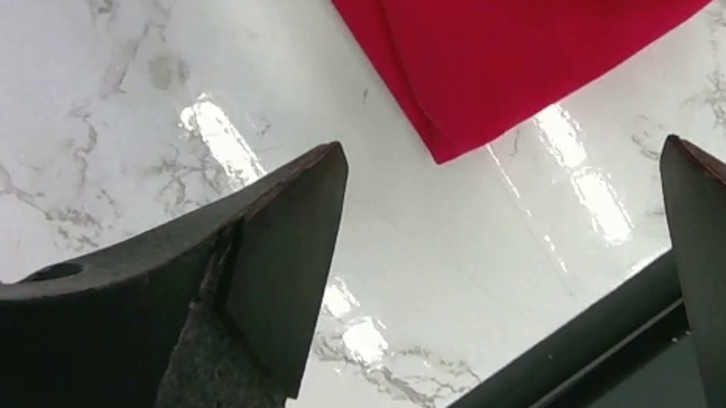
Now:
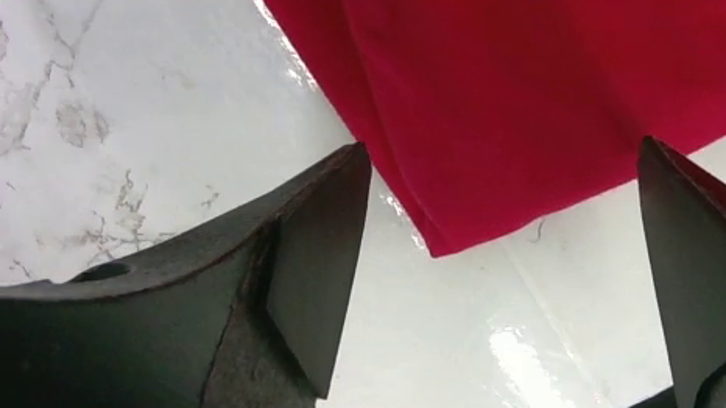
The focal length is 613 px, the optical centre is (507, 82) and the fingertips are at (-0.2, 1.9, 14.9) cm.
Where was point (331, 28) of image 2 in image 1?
out of view
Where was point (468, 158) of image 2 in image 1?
[463, 73]
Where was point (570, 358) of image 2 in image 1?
[546, 258]
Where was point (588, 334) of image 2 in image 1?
[559, 234]
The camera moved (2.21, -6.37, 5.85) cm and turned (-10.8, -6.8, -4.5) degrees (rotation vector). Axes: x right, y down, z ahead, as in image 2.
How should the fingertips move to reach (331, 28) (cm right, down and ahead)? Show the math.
Same point in image 1: out of view, so can't triangulate
Depth ≈ 15.5 cm
Right of the camera = (x - centre x) * depth / focal length = (331 - 507) * 15.5 / 613 = -4.5 cm
Down from the camera = (y - centre y) * depth / focal length = (28 - 82) * 15.5 / 613 = -1.4 cm
From the fingertips = (right, down, depth) - fingertips = (-4.5, -1.4, 15.5) - (-0.2, 1.9, 14.9) = (-4.3, -3.3, 0.6) cm
Would the fingertips close on that exact spot? no
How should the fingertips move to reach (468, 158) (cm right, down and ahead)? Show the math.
Same point in image 1: (463, 73)
Lens distortion: small
Without the rotation = (463, 73) rotated by (10.8, 6.8, 4.5) degrees = (541, -45)
Shift in y = -45 - 158 = -203 px
Pixels from centre = -45 - 82 = -127 px
Depth = (focal length * move down - pixels from centre * move ahead) / shift = (613 * (-6.37) - (-127) * 5.85) / (-203) = (-3904.81 - (-742.95)) / (-203) = -3161.86 / (-203) = 15.6 cm
Right of the camera = (x - centre x) * depth / focal length = (468 - 507) * 15.6 / 613 = -1.0 cm
Down from the camera = (y - centre y) * depth / focal length = (158 - 82) * 15.6 / 613 = 1.9 cm
From the fingertips = (right, down, depth) - fingertips = (-1.0, 1.9, 15.6) - (-0.2, 1.9, 14.9) = (-0.8, 0.0, 0.7) cm
Would the fingertips close on that exact spot? yes
